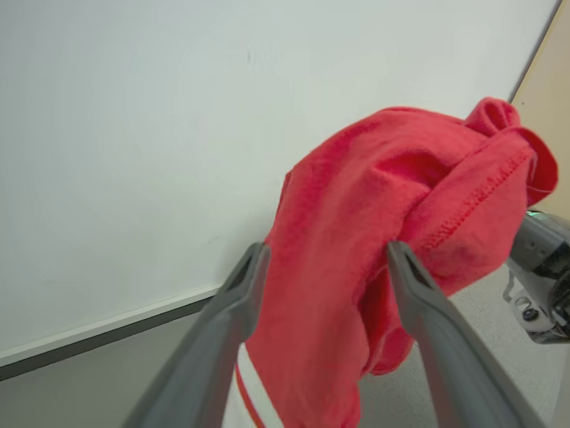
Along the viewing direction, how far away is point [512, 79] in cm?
127.2 cm.

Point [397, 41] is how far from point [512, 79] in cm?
99.1 cm.

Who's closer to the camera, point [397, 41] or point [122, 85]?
Point [122, 85].

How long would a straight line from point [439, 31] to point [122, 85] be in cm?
85.2 cm.

